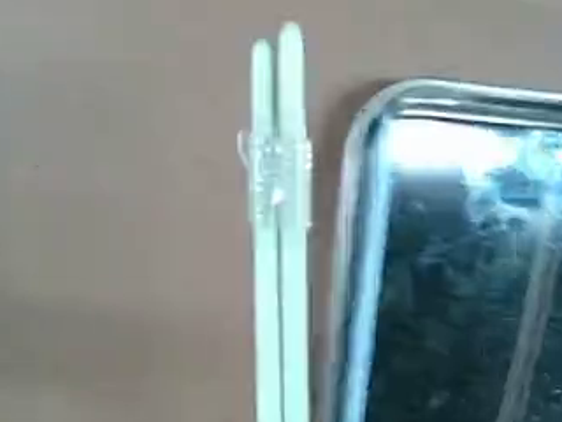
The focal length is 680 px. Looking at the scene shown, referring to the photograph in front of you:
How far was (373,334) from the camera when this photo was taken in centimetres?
27.3

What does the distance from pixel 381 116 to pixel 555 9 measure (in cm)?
8.1

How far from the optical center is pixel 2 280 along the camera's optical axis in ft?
0.87

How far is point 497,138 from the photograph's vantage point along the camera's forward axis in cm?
26.6

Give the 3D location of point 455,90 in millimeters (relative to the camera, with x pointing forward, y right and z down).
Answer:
(258, 66, -45)

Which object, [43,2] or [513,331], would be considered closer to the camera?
[43,2]

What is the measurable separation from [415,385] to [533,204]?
8.8 cm

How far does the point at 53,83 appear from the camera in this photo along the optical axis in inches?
10.16

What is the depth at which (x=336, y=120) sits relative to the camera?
0.27 m

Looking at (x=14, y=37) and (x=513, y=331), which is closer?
(x=14, y=37)

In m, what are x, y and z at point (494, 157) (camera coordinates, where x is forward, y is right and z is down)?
(0.266, 0.084, -0.021)

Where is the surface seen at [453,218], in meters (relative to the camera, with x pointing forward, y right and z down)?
(0.269, 0.069, 0.003)

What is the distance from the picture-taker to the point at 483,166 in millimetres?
267

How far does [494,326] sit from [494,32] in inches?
4.62

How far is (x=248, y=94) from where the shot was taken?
0.860ft

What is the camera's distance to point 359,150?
265mm

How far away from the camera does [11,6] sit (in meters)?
0.25

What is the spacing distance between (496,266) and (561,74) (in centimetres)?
8.0

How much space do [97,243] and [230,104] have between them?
0.07m

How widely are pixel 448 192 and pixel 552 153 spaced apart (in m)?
0.04
